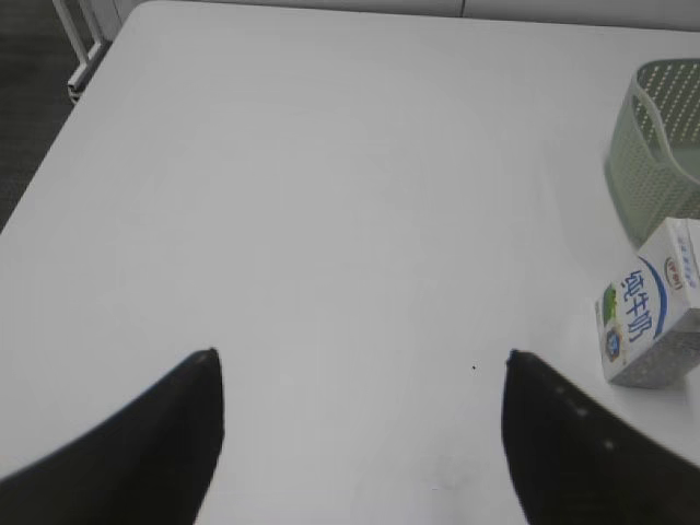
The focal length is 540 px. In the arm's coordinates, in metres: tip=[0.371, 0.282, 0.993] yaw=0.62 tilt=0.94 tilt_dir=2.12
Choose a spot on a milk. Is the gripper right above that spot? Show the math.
Milk: pixel (648, 311)
Spot straight below the gripper: (315, 522)
Gap right in the image ≈ 0.195 m
Gap up in the image ≈ 0.113 m
Image right, in the arm's axes = (cos(yaw), sin(yaw)) = (cos(0.62), sin(0.62)) = (0.814, 0.581)
Image up, in the arm's axes = (-sin(yaw), cos(yaw)) = (-0.581, 0.814)
Move = gap right · image right + gap up · image up = 0.195 · (0.814, 0.581) + 0.113 · (-0.581, 0.814) = (0.093, 0.205) m
Target = tip + move = (0.371, 0.282) + (0.093, 0.205) = (0.464, 0.487) m
Distance to move = √(0.093² + 0.205²) = 0.225 m
Lined up (within 0.02 m)? 0.225 ≥ 0.02, so no
